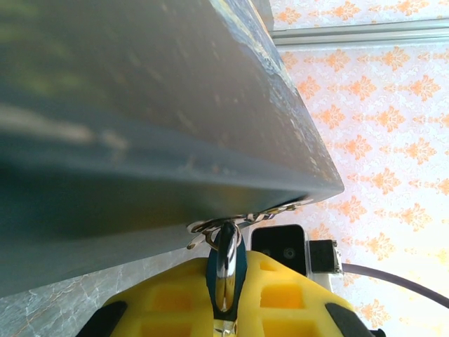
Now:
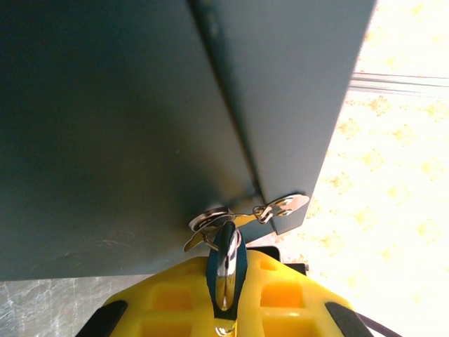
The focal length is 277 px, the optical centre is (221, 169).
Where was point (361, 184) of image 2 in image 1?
[379, 146]
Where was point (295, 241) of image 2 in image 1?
[314, 211]
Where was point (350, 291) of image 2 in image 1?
[373, 254]
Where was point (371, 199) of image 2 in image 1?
[390, 160]
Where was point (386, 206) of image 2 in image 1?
[407, 166]
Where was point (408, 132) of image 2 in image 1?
[429, 84]
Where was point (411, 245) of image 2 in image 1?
[435, 204]
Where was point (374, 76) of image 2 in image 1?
[387, 26]
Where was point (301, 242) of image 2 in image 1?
[320, 211]
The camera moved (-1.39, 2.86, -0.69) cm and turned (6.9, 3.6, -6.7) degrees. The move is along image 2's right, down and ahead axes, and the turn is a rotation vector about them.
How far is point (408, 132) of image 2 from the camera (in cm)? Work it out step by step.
Match in image 1: (429, 84)
Lens distortion: small
Without the rotation = (429, 84) rotated by (-6.9, -3.6, 6.7) degrees = (405, 144)
Parallax in y = 144 − 132 = 12 px
Pixels from centre = 144 − 169 = -25 px
Depth = (focal length × move down − pixels from centre × move ahead) ÷ parallax = (277 × 2.86 − (-25) × (-0.69)) ÷ 12 = (792.22 − 17.25) ÷ 12 = 774.97 ÷ 12 = 64.6 cm
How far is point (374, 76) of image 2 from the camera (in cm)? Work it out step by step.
Match in image 1: (387, 26)
Lens distortion: small
Without the rotation = (387, 26) rotated by (-6.9, -3.6, 6.7) degrees = (369, 87)
Parallax in y = 87 − 76 = 11 px
Pixels from centre = 87 − 169 = -82 px
Depth = (focal length × move down − pixels from centre × move ahead) ÷ parallax = (277 × 2.86 − (-82) × (-0.69)) ÷ 11 = (792.22 − 56.58) ÷ 11 = 735.64 ÷ 11 = 66.9 cm
